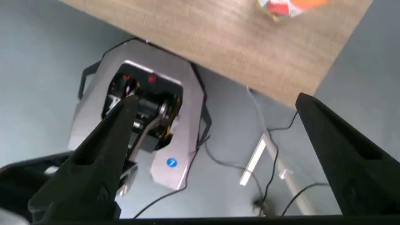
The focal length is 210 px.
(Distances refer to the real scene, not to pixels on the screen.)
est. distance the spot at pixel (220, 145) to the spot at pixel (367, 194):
0.991 meters
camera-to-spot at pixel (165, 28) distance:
0.286 meters
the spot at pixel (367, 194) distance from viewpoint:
0.068 meters
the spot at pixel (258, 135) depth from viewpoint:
1.029 meters
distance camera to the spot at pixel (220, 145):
1.047 meters
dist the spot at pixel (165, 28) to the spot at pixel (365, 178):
0.278 meters
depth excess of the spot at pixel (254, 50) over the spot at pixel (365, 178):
0.213 meters
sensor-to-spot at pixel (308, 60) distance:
0.279 meters
